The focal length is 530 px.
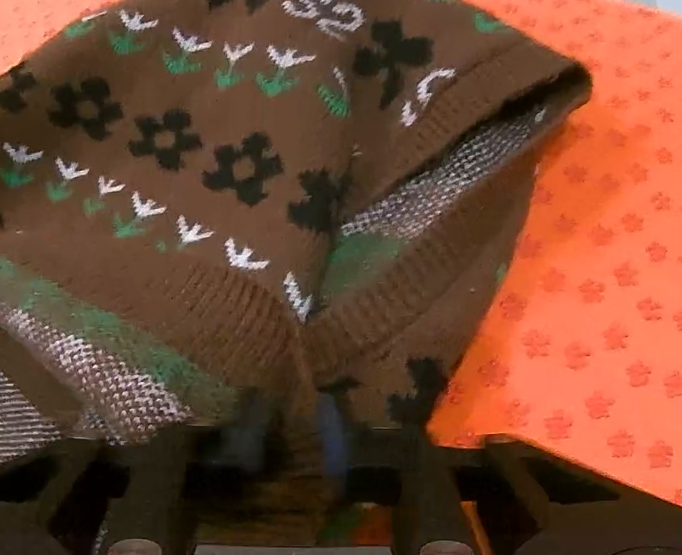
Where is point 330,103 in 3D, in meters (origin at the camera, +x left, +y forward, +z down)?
(0.004, 0.227, -0.077)

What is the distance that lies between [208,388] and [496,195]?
0.138 meters

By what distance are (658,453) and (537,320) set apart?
0.243 ft

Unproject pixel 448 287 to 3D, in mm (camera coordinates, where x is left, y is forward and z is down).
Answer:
(-41, 199, 4)

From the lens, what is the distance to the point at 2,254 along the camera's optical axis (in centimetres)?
18.2

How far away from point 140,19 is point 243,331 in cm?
20.7

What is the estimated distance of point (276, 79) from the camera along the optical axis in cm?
23.6

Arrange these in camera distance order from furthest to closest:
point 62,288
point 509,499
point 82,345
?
point 62,288 > point 82,345 > point 509,499

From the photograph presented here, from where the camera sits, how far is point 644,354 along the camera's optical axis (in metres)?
0.188

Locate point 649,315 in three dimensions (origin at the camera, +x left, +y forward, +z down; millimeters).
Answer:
(-129, 194, 16)

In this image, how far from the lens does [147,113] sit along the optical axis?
261 millimetres

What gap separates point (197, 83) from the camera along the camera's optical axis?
0.839 ft

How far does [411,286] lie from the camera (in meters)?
0.197

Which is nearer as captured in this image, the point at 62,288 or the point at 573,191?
the point at 62,288

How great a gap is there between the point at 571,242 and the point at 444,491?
0.172 metres

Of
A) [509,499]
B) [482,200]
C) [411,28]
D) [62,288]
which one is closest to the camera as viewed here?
[509,499]

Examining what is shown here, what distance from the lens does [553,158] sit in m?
0.237

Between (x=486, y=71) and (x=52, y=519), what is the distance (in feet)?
0.740

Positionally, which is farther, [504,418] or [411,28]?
[411,28]

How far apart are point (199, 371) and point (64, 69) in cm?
21.5

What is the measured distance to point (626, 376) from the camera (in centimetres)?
18.5

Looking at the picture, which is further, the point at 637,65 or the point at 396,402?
the point at 637,65

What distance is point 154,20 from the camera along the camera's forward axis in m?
0.259
